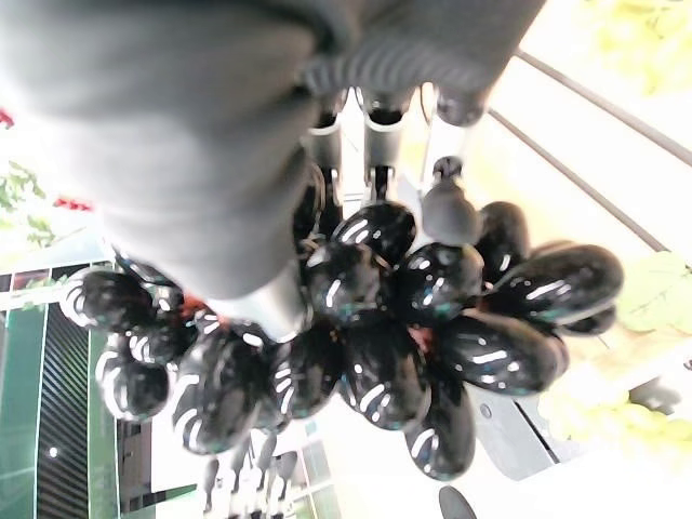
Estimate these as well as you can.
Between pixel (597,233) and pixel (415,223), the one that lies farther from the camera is pixel (597,233).
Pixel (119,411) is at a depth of 0.091 m.
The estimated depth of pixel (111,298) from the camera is 0.088 m.
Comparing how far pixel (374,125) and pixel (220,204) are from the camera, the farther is pixel (374,125).
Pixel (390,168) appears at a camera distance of 0.117 m.
